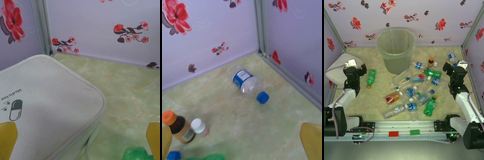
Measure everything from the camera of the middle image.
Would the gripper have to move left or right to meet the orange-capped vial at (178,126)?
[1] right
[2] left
[2]

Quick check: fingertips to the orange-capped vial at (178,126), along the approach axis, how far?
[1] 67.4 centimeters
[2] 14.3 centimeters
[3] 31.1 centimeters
[2]

